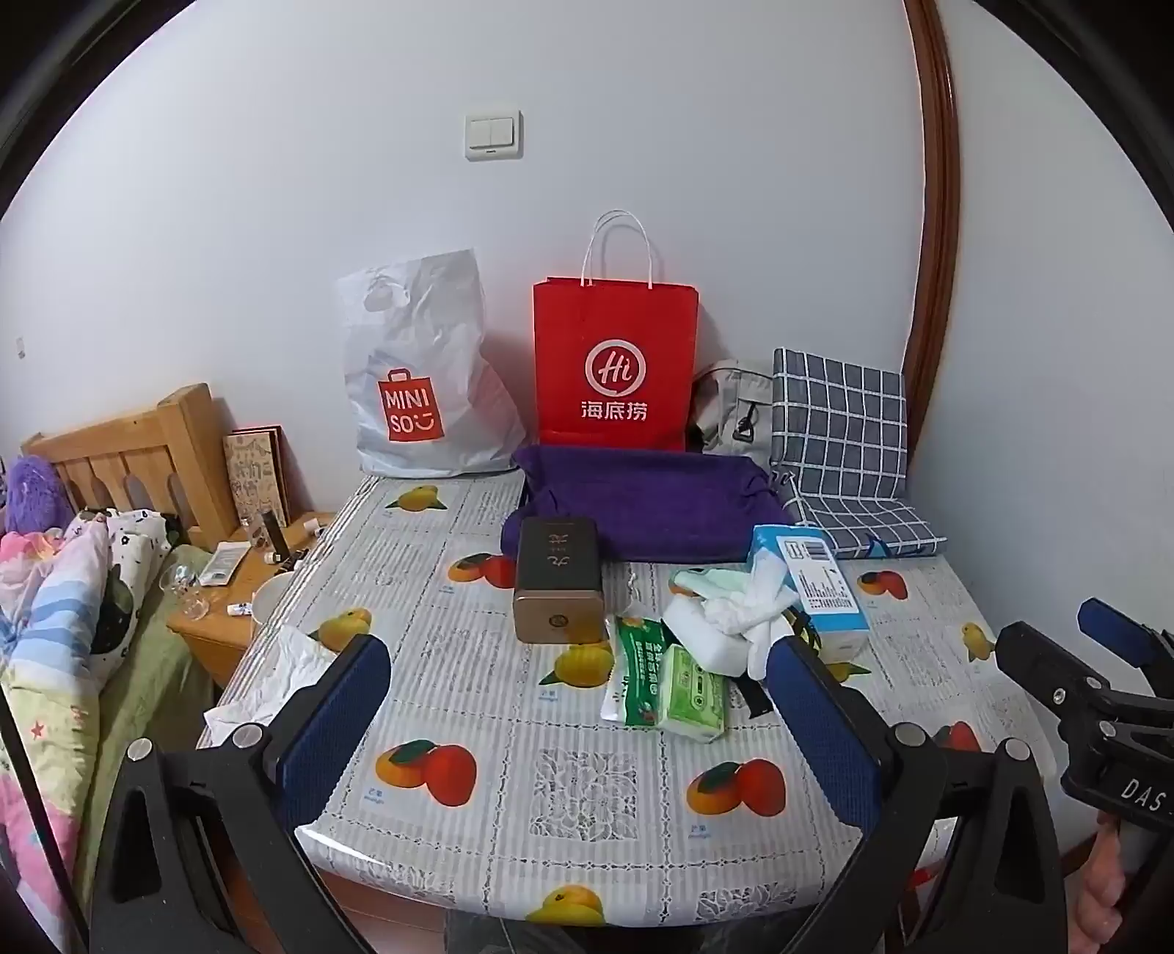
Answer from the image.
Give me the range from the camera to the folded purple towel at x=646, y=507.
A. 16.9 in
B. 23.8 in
B. 23.8 in
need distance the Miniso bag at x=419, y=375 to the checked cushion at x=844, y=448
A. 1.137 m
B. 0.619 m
B. 0.619 m
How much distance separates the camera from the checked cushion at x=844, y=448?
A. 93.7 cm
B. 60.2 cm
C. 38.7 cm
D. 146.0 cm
B. 60.2 cm
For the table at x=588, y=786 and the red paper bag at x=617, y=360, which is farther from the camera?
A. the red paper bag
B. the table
A. the red paper bag
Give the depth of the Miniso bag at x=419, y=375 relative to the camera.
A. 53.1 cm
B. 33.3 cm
A. 53.1 cm
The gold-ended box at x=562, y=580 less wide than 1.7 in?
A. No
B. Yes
A. No
